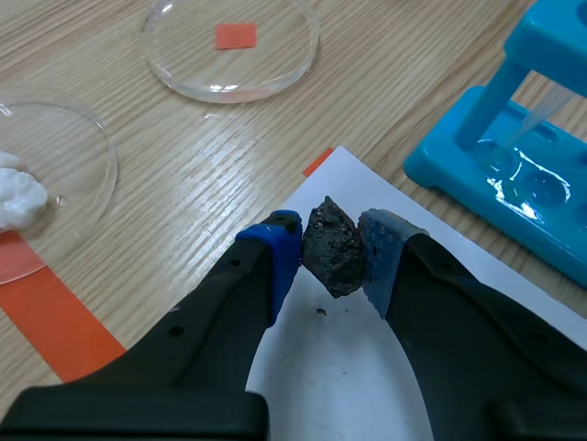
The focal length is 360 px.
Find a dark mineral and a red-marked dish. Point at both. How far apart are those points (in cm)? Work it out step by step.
Dark mineral: at (335, 246), depth ≈ 12.7 cm
Red-marked dish: at (188, 50), depth ≈ 18.8 cm
Offset in the image plane ≈ 12.2 cm
Depth offset = 18.8 - 12.7 = 6.1 cm
Distance = sqrt(offset in the image plane^2 + depth offset^2) = sqrt(12.2^2 + 6.1^2) = 13.6 cm
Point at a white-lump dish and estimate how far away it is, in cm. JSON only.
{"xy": [74, 148], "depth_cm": 16.0}
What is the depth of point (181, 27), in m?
0.20
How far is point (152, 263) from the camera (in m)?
0.14
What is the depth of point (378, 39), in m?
0.20
